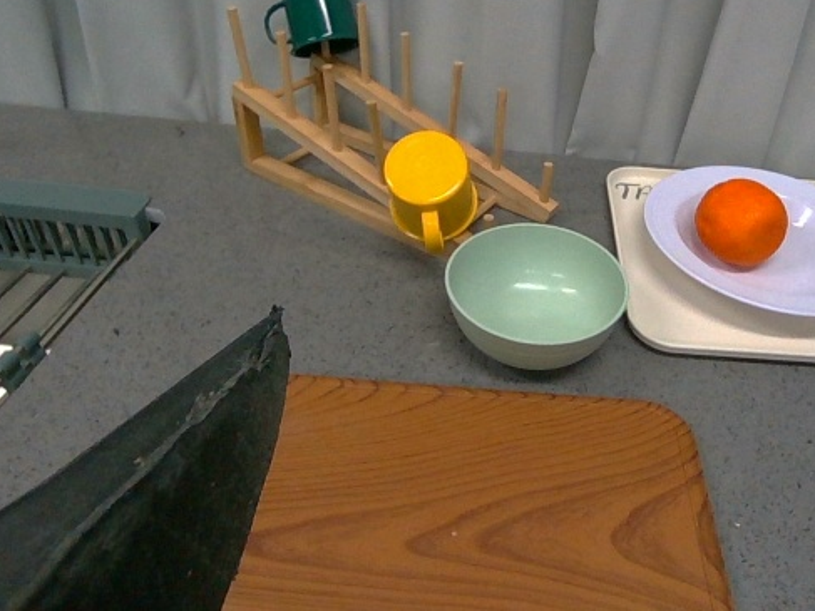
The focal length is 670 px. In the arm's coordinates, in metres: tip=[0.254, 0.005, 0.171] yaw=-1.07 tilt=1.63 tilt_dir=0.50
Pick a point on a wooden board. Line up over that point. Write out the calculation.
Wooden board: pixel (466, 496)
Spot straight below the gripper: below the picture
Error right in the picture ≈ -0.023 m
Error up in the picture ≈ 0.196 m
Picture right, in the arm's axes = (cos(yaw), sin(yaw)) = (cos(-1.07), sin(-1.07)) = (0.480, -0.877)
Picture up, in the arm's axes = (-sin(yaw), cos(yaw)) = (0.877, 0.480)
Move = error right × picture right + error up × picture up = -0.023 × (0.480, -0.877) + 0.196 × (0.877, 0.480) = (0.161, 0.114) m
New position = tip + move = (0.254, 0.005) + (0.161, 0.114) = (0.415, 0.119) m
Length of the move = √(0.161² + 0.114²) = 0.197 m
Already lined up (within 0.02 m)? 0.197 ≥ 0.02, so no
